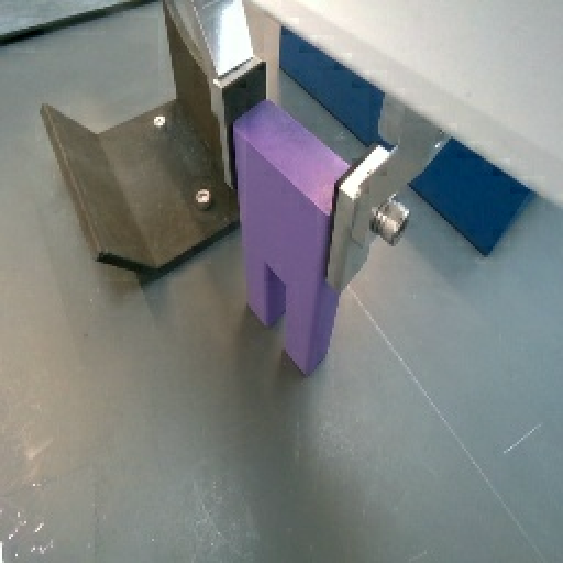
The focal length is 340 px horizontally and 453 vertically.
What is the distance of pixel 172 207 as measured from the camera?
0.786ft

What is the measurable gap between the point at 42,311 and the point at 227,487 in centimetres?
14.0

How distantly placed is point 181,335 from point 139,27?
0.285 meters

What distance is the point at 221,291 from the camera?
0.219 metres

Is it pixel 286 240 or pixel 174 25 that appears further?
pixel 174 25

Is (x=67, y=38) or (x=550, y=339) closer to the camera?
(x=550, y=339)

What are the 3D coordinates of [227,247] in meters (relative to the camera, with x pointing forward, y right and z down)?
(0.235, -0.032, -0.017)

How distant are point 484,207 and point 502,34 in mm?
197

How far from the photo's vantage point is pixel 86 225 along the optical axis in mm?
191

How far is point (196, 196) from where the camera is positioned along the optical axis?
0.237 meters

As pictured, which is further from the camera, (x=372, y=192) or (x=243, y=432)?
(x=243, y=432)

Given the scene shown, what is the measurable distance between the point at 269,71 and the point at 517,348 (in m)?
0.269

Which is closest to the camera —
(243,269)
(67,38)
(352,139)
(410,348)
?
(410,348)

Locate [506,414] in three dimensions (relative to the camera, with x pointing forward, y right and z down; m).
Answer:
(0.191, 0.131, 0.056)

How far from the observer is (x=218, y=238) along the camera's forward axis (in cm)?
23.6

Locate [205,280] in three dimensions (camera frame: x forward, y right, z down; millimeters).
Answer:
(222, -45, 0)

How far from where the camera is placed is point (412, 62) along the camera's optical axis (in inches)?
2.83

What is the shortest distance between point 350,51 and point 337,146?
0.693ft

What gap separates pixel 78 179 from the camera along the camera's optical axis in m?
0.208

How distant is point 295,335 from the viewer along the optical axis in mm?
182

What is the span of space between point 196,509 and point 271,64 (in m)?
0.298

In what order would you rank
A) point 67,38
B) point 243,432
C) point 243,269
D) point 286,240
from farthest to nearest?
point 67,38
point 243,269
point 243,432
point 286,240

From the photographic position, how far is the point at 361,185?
10.3cm
